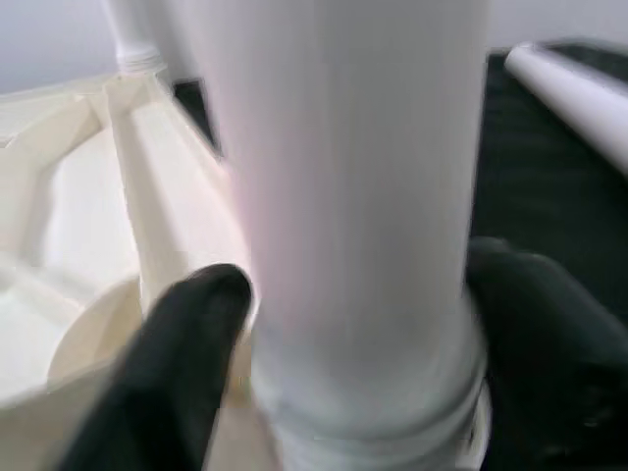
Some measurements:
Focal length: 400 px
Euclidean point x=308, y=410–the tube at x=363, y=195: 4 cm
Euclidean point x=613, y=320–point x=412, y=383: 3 cm
Euclidean point x=491, y=294–point x=77, y=139: 40 cm
point x=77, y=139 or point x=491, y=294 farther away: Point x=77, y=139
point x=613, y=320 distance to camera: 6 cm
